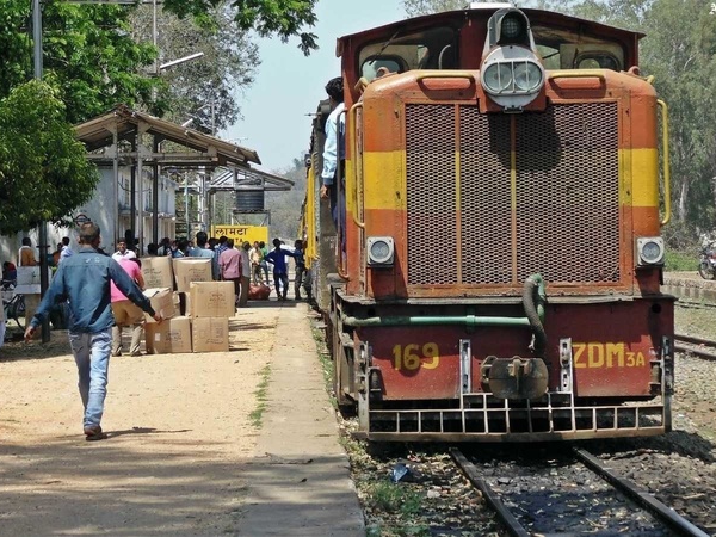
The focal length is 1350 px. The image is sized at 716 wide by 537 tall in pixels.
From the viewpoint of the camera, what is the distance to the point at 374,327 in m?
10.1

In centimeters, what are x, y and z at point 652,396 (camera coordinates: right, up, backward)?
(223, -97, -1032)

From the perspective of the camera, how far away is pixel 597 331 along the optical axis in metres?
10.2

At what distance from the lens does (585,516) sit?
8432 mm

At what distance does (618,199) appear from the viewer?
10351mm

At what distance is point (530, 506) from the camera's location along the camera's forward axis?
8769 mm

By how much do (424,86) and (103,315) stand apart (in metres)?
3.34

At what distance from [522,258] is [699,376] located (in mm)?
7884

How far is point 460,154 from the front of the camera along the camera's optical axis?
10.3 meters

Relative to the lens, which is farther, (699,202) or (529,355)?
(699,202)

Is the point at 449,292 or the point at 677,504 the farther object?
the point at 449,292

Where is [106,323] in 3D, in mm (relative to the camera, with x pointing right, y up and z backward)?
(-2101, -464, -11261)

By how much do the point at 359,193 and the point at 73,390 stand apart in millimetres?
6268

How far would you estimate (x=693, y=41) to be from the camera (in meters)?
69.0

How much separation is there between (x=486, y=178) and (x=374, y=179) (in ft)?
2.84

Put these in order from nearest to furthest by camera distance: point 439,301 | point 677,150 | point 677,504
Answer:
point 677,504 → point 439,301 → point 677,150

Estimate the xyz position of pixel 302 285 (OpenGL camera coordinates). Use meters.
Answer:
(-1.76, -0.55, -42.85)

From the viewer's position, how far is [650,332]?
402 inches

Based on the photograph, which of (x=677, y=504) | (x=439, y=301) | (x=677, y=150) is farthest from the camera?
(x=677, y=150)

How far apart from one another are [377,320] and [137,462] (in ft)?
6.87

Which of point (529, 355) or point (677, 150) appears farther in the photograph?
point (677, 150)

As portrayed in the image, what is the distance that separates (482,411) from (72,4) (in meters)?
20.3

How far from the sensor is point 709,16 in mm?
68721
